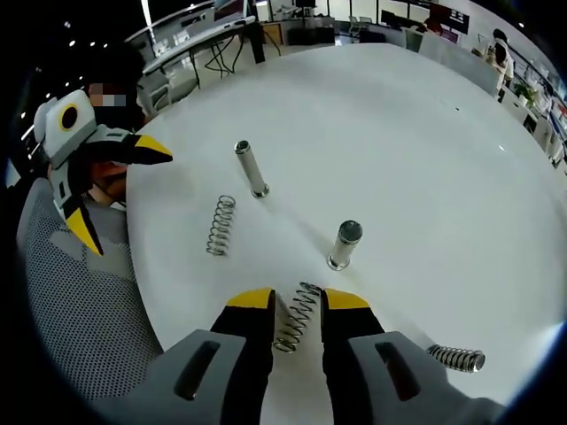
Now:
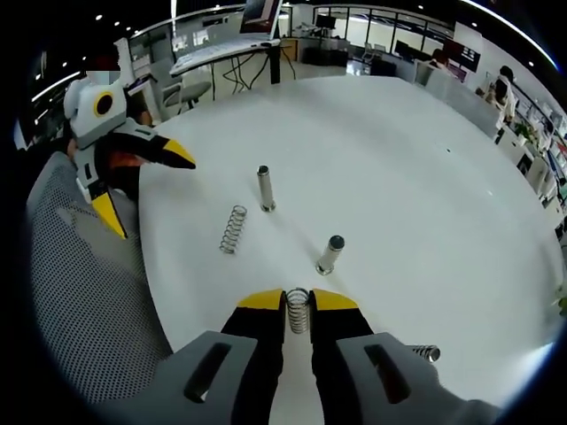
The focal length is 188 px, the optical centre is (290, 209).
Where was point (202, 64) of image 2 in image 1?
[177, 54]
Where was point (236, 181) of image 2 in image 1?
[223, 168]
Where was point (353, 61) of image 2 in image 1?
[341, 36]
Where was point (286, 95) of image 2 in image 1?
[272, 71]
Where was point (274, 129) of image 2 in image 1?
[261, 106]
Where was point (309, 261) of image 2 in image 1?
[318, 253]
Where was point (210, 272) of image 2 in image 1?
[201, 278]
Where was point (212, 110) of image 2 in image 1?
[194, 99]
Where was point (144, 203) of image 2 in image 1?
[132, 208]
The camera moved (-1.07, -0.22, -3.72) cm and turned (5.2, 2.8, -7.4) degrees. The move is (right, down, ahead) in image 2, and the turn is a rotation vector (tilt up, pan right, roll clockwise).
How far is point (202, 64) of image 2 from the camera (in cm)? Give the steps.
Match in image 1: (177, 54)
Lens distortion: too large to triangulate
Depth ≈ 28.6 cm
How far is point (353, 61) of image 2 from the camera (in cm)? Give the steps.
Match in image 1: (341, 36)
Lens distortion: too large to triangulate
Depth ≈ 358.1 cm
